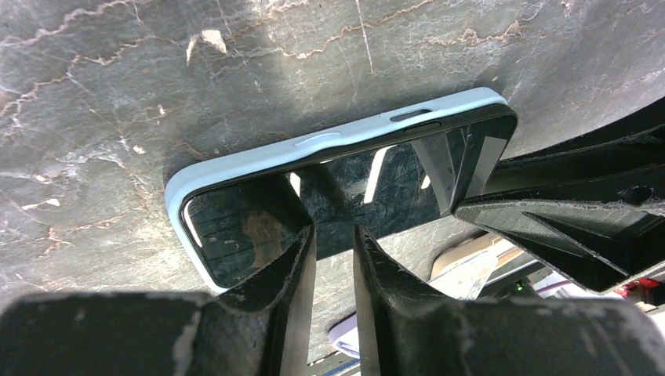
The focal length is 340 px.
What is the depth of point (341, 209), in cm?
14.8
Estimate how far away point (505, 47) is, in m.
0.14
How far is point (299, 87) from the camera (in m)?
0.11
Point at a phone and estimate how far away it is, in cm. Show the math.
Pixel: (379, 172)
Endpoints: (179, 237), (516, 125)
Span in the image = √((516 − 179)² + (237 − 125)²) = 355 px
True span ≈ 14.7 cm
Depth = focal length × true span / span in the image = 340 × 14.7 / 355 = 14.1 cm
